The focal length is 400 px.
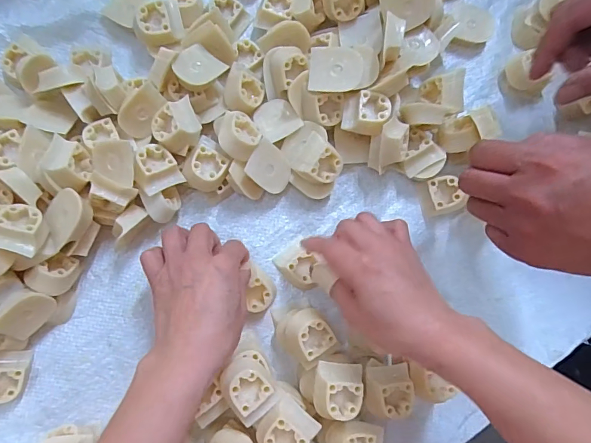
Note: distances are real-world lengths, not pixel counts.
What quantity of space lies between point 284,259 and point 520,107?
0.972ft

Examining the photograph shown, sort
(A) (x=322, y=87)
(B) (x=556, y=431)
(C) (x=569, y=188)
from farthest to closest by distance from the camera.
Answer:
(A) (x=322, y=87) → (C) (x=569, y=188) → (B) (x=556, y=431)

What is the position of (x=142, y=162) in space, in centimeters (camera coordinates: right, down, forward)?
(-13.3, -5.2, 33.2)

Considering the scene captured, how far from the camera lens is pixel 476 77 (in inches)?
17.21

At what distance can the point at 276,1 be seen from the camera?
1.278ft

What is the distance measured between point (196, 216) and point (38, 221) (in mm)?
134

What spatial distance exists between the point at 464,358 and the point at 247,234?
210 mm

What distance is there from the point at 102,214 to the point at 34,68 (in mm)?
144

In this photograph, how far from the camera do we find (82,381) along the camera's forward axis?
13.55 inches

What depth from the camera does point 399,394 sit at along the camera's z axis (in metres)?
0.35

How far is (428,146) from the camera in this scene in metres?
0.39

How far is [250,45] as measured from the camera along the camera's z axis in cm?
39.5

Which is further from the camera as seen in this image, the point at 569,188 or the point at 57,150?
the point at 57,150

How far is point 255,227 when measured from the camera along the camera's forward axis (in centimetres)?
38.6

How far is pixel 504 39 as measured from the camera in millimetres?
448

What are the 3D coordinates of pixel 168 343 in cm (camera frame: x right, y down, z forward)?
(-8.9, 8.5, 26.7)

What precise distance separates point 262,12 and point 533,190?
11.30 inches

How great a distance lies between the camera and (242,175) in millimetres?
356

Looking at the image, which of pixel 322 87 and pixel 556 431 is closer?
pixel 556 431

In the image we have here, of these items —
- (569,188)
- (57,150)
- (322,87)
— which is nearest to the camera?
(569,188)

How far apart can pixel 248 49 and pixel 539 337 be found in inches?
16.01

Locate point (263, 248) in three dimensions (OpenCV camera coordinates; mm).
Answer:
(-32, 26, 382)

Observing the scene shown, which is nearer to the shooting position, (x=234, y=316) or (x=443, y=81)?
(x=234, y=316)
